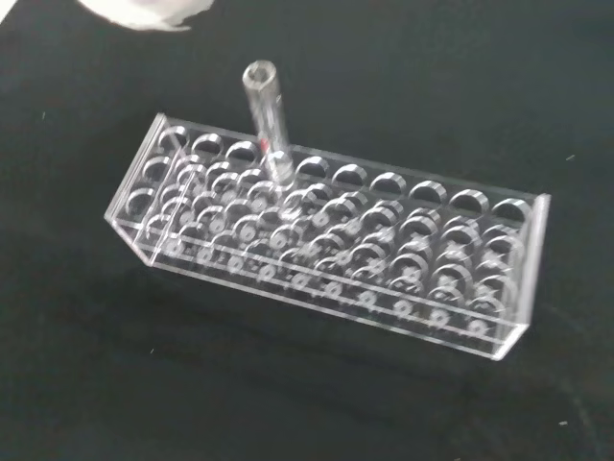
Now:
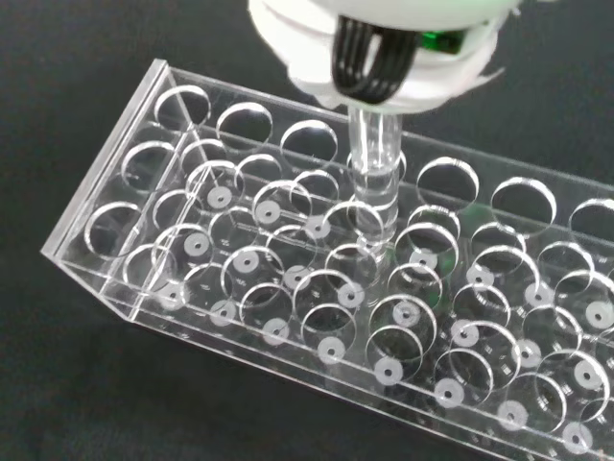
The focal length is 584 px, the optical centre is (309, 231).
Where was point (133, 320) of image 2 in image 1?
[153, 262]
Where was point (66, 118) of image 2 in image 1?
[103, 148]
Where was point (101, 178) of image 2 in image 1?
[132, 177]
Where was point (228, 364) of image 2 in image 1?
[208, 283]
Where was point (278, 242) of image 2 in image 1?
[231, 211]
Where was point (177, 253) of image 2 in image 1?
[176, 220]
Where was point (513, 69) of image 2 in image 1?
[377, 102]
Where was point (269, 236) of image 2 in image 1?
[225, 209]
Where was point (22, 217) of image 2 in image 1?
[82, 209]
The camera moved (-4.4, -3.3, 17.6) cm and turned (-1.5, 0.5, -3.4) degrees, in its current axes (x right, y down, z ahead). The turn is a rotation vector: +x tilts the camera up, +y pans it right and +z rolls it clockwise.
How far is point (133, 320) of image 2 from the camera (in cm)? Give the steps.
In image 1: (153, 262)
Lens distortion: small
Corrected for the turn = (153, 262) rotated by (1.5, -0.5, 3.4) degrees = (147, 237)
Parallax in y = 237 - 320 = -83 px
Pixels from centre = 237 - 231 = 6 px
Depth = (focal length × move down - pixels from centre × move ahead) / parallax = (584 × (-3.3) - 6 × 17.6) / (-83) = (-1927.2 - 105.6) / (-83) = -2032.8 / (-83) = 24.5 cm
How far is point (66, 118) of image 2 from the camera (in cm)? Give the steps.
In image 1: (103, 148)
Lens distortion: small
Corrected for the turn = (103, 148) rotated by (1.5, -0.5, 3.4) degrees = (102, 120)
Parallax in x = 102 - 66 = 36 px
Pixels from centre = 102 - 309 = -207 px
Depth = (focal length × move right - pixels from centre × move ahead) / parallax = (584 × (-4.4) - (-207) × 17.6) / 36 = (-2569.6 - (-3643.2)) / 36 = 1073.6 / 36 = 29.8 cm
